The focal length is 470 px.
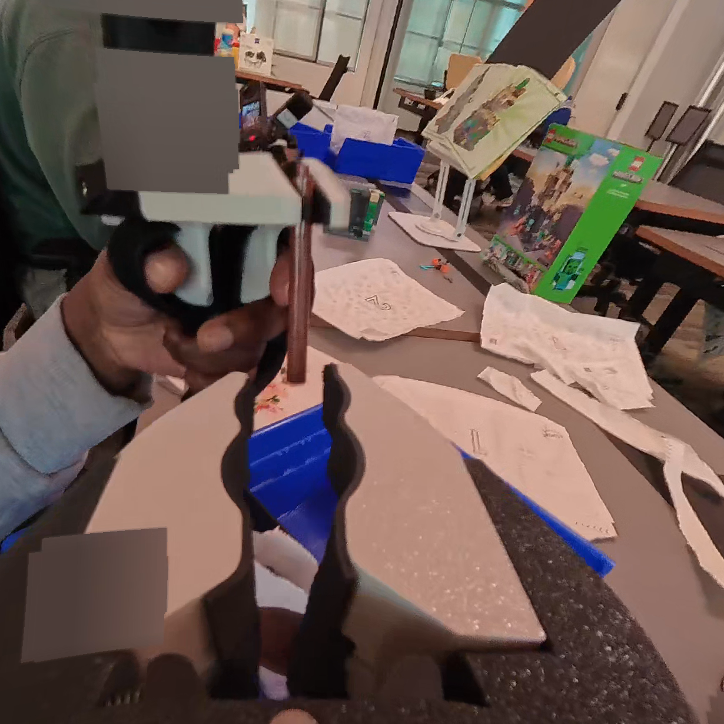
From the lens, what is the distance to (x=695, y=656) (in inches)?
15.27

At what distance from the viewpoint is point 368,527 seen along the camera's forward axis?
77 mm

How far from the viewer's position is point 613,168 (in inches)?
33.86

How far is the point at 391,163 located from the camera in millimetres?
1589

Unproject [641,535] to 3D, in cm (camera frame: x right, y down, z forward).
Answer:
(26.9, 17.5, 49.2)

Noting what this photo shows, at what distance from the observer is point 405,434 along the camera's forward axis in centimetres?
10.1

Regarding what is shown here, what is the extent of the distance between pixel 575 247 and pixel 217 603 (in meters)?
0.972

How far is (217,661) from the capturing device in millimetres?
67

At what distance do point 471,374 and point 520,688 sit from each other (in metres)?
0.637

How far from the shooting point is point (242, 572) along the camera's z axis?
66 millimetres

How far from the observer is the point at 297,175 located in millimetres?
122

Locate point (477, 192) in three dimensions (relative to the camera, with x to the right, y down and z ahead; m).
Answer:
(0.960, -1.460, 4.595)

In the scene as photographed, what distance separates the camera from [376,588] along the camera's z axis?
6.7 cm

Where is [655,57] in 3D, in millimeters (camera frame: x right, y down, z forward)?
(2648, -2772, 5214)

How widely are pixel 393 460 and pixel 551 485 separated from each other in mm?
475

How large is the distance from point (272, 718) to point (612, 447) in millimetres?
654

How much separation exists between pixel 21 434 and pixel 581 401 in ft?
2.146
